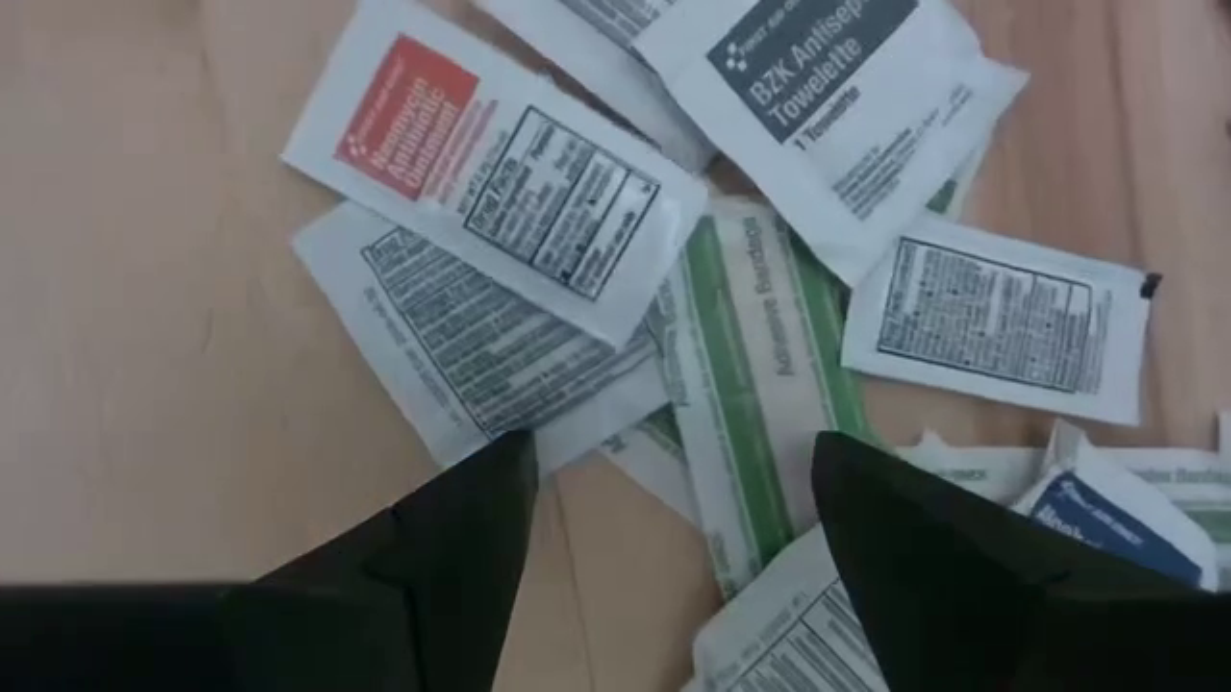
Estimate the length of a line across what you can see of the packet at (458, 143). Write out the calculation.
True span ≈ 6.5 cm
Endpoints: (325, 67), (670, 265)
Apparent span = √((670 − 325)² + (265 − 67)²) = 398 px
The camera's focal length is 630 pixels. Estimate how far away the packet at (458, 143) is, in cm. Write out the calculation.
Depth = focal length × true span ÷ apparent span = 630 × 6.5 ÷ 398 = 10.3 cm
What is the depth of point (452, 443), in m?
0.107
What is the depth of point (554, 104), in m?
0.105
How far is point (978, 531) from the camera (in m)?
0.069
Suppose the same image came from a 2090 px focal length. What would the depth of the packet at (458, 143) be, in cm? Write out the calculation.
Depth = focal length × true span ÷ apparent span = 2090 × 6.5 ÷ 398 = 34.1 cm
